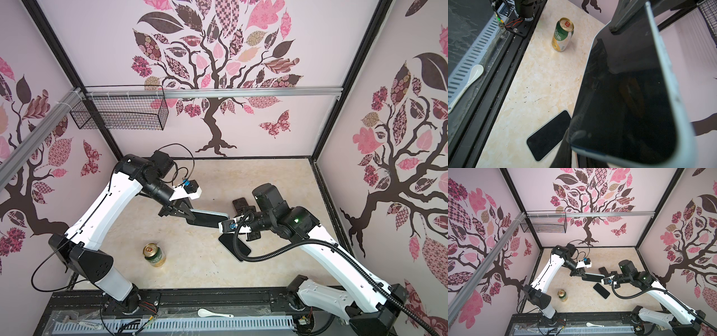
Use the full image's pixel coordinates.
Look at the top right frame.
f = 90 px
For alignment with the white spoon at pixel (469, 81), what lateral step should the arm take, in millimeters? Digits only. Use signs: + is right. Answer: -290
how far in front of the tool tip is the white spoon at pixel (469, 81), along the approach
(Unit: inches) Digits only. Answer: 6.5
